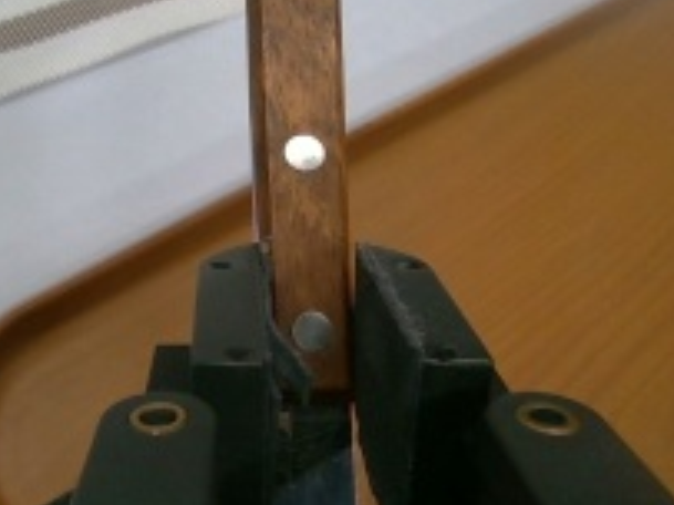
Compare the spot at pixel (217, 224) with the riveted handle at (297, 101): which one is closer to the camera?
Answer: It looks like the riveted handle at (297, 101) is nearer.
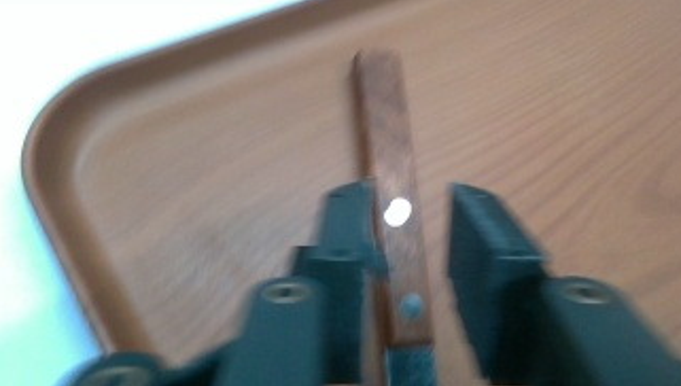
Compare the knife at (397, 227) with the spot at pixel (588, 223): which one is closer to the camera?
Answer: It looks like the knife at (397, 227) is nearer.
